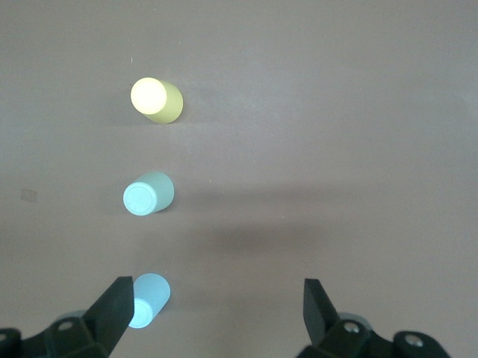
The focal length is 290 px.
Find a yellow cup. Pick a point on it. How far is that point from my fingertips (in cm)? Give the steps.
Where the fingertips would meet: pixel (221, 285), depth ≈ 16.4 cm
Yellow cup: pixel (157, 98), depth ≈ 44.9 cm
Forward = object depth − fingertip depth = 44.9 − 16.4 = 28.5 cm
Right of the fingertips ≈ -12.0 cm
Down from the fingertips ≈ -18.7 cm
Straight-line distance = √(forward² + right² + down²) = √(28.5² + (-12.0)² + (-18.7)²) = 36.1 cm
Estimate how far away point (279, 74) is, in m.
0.522
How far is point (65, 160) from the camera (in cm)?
54.6
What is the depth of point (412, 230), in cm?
55.6
